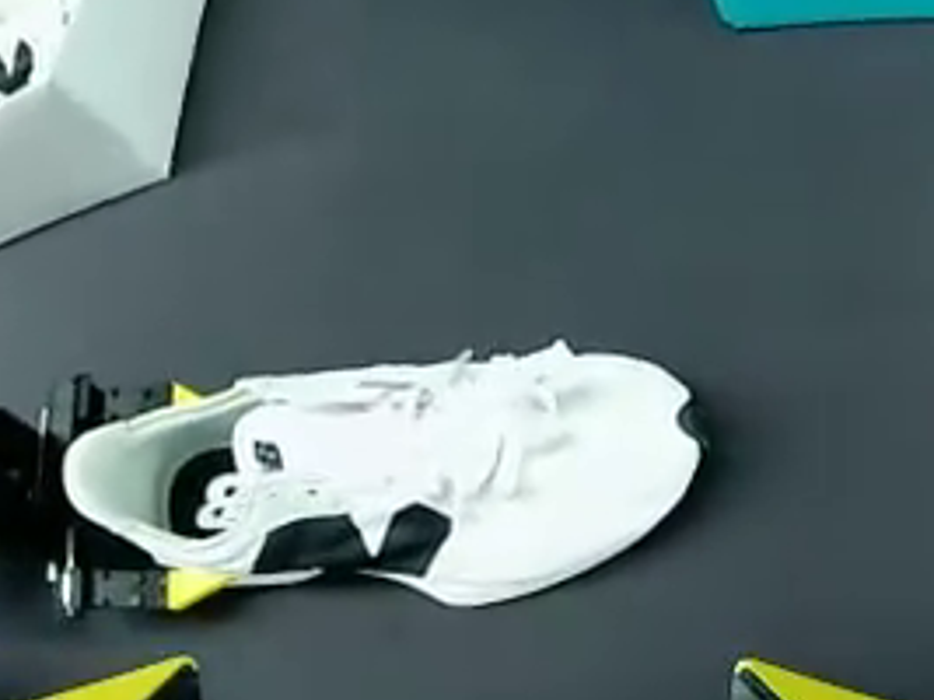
Q: width check, the shoe vs 4.4cm: is it wider
True or false?
A: True
